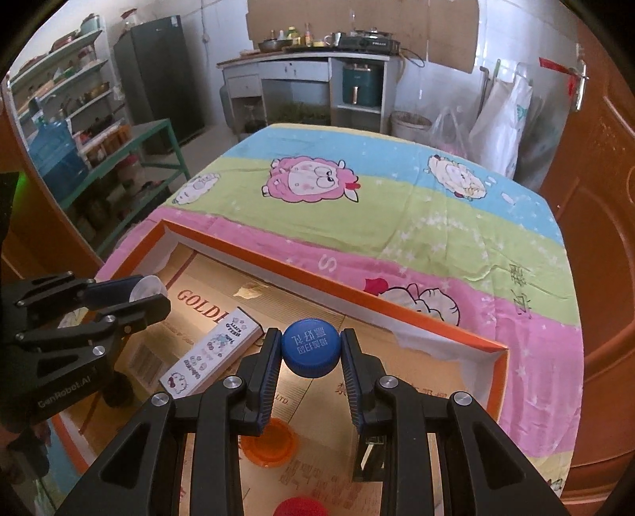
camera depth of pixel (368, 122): 131.0 centimetres.
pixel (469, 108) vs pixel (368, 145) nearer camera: Pixel (368, 145).
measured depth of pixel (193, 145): 193.8 centimetres.
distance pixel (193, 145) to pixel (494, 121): 238.5 centimetres.
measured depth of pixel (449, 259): 19.2 centimetres.
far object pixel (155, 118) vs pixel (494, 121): Pixel (155, 118).
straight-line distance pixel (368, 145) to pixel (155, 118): 234.9 centimetres.
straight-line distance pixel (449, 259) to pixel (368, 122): 147.2 centimetres.
